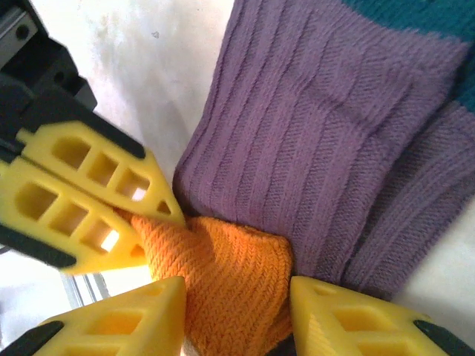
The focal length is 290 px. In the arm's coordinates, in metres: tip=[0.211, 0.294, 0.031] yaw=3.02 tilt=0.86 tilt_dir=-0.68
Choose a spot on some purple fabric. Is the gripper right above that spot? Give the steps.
Purple fabric: pixel (429, 185)
Going straight down, the gripper lands at: (239, 291)
Offset right in the picture ~ 0.047 m
Offset up in the picture ~ 0.035 m
Picture right, in the arm's axes = (cos(yaw), sin(yaw)) = (cos(3.02), sin(3.02)) = (-0.993, 0.121)
Picture up, in the arm's axes = (-sin(yaw), cos(yaw)) = (-0.121, -0.993)
Move = offset right * picture right + offset up * picture up = 0.047 * (-0.993, 0.121) + 0.035 * (-0.121, -0.993) = (-0.051, -0.029) m
Goal = tip + move = (0.211, 0.294) + (-0.051, -0.029) = (0.160, 0.265) m
Length of the move = sqrt((-0.051)**2 + (-0.029)**2) = 0.059 m
Lined up (within 0.02 m)? 0.059 >= 0.02, so no
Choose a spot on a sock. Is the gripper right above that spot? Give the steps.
Sock: pixel (325, 85)
Going straight down, the gripper lands at: (239, 291)
Offset right in the picture ~ 0.018 m
Offset up in the picture ~ 0.066 m
Picture right, in the arm's axes = (cos(yaw), sin(yaw)) = (cos(3.02), sin(3.02)) = (-0.993, 0.121)
Picture up, in the arm's axes = (-sin(yaw), cos(yaw)) = (-0.121, -0.993)
Move = offset right * picture right + offset up * picture up = 0.018 * (-0.993, 0.121) + 0.066 * (-0.121, -0.993) = (-0.026, -0.063) m
Goal = tip + move = (0.211, 0.294) + (-0.026, -0.063) = (0.185, 0.231) m
Length of the move = sqrt((-0.026)**2 + (-0.063)**2) = 0.068 m
Lined up (within 0.02 m)? 0.068 >= 0.02, so no
